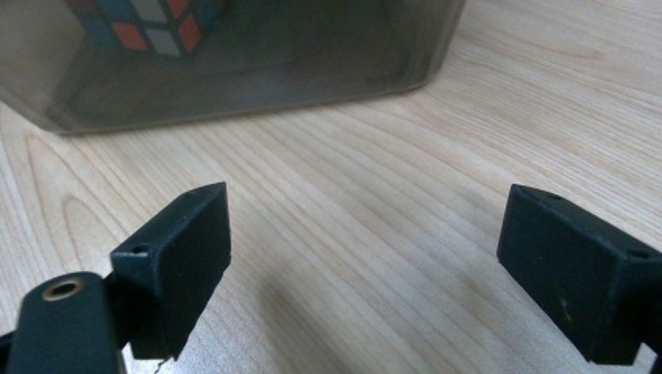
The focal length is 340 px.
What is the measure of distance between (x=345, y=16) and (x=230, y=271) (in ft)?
0.32

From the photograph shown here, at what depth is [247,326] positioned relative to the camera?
0.11 metres

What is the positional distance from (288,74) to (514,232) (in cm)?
9.9

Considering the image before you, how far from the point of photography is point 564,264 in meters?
0.07

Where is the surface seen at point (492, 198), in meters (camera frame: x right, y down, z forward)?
(0.061, 0.005, 0.127)

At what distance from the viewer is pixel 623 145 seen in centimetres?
13.6

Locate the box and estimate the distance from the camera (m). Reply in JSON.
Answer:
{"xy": [234, 53], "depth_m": 0.124}

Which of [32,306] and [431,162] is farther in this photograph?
[431,162]

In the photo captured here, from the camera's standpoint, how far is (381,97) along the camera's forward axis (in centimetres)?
16.0

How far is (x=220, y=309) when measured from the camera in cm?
11.1

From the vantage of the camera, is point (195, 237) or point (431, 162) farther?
point (431, 162)

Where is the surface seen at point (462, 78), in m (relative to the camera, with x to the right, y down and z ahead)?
(0.064, -0.052, 0.164)

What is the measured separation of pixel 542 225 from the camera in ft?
0.26

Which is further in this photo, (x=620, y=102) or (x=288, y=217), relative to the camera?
(x=620, y=102)

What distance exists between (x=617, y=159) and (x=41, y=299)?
0.18 meters

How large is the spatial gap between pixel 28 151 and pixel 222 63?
0.11 metres

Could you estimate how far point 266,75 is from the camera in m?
0.14

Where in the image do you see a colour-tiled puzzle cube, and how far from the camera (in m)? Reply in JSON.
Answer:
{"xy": [149, 24], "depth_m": 0.109}

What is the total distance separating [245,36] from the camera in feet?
0.39
